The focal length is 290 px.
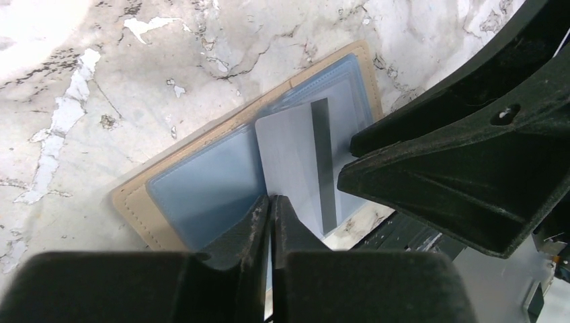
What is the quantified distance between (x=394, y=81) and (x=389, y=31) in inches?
1.35

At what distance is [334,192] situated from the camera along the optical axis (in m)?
0.192

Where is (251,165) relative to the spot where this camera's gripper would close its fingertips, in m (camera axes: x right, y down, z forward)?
(-0.012, -0.018, 0.005)

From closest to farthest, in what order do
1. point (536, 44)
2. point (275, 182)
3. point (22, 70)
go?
point (22, 70)
point (536, 44)
point (275, 182)

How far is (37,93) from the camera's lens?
10.0 centimetres

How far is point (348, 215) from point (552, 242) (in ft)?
0.371

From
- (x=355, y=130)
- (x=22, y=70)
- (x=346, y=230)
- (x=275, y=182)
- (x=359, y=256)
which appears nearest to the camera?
(x=359, y=256)

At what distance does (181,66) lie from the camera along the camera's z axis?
12.5 cm

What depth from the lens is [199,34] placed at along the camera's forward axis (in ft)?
0.414

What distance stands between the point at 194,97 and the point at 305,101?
0.062 meters

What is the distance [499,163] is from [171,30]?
0.143 m

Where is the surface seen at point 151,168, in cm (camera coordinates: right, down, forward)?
(-5.9, 0.2, 12.6)

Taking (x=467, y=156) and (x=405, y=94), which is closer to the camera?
(x=467, y=156)

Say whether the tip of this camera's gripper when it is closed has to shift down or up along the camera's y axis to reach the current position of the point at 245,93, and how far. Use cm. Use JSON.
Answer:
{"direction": "up", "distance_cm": 5.4}

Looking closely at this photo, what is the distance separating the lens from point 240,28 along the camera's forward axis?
136 mm

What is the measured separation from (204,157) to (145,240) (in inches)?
1.80

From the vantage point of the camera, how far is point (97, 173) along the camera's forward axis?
11.5 cm

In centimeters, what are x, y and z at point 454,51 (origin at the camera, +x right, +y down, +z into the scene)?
(14.5, -9.8, 25.0)

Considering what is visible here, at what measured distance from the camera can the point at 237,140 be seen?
0.480 ft

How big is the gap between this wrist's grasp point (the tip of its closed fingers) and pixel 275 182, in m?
0.016

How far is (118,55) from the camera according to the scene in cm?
11.1

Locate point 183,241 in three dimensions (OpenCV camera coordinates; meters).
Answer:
(-0.051, 0.037, 0.142)

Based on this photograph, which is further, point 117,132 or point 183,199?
point 183,199

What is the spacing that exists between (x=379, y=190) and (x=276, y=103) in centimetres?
7.0

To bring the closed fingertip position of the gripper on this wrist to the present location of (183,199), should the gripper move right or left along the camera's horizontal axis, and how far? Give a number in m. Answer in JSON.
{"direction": "left", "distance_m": 0.042}

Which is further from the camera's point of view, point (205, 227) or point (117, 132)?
point (205, 227)

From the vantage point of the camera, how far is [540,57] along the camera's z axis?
0.118 m
